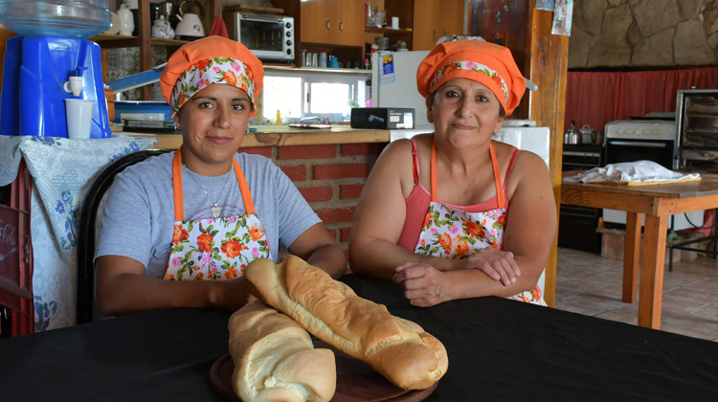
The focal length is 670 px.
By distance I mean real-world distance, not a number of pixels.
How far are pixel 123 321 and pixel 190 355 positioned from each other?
215mm

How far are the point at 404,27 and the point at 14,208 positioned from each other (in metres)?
6.77

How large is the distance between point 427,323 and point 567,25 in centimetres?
262

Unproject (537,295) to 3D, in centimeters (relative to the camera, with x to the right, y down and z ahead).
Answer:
(49, 26, 184)

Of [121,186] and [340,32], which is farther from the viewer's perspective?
[340,32]

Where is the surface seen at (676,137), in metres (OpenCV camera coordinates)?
(3.02, -0.61, 6.39)

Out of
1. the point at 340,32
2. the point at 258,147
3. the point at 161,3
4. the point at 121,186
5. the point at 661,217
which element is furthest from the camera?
the point at 340,32

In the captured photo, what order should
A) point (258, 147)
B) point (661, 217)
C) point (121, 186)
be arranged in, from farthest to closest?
point (661, 217)
point (258, 147)
point (121, 186)

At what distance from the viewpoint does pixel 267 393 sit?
0.79 metres

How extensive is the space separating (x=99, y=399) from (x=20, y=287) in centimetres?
112

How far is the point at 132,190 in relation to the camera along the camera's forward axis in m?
1.58

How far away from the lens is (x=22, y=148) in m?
1.68

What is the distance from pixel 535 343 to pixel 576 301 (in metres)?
3.75

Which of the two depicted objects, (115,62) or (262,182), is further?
(115,62)

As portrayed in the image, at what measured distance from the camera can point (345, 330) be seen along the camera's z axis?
2.99 ft

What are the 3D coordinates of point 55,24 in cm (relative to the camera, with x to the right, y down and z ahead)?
(-86, -50, 191)

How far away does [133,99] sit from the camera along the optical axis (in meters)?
5.79

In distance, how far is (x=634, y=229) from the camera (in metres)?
4.53

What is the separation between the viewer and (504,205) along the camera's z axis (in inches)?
75.4

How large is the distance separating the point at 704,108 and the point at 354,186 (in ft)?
15.2

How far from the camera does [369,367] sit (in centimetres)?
94

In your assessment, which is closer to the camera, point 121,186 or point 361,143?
point 121,186

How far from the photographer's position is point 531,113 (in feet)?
11.1
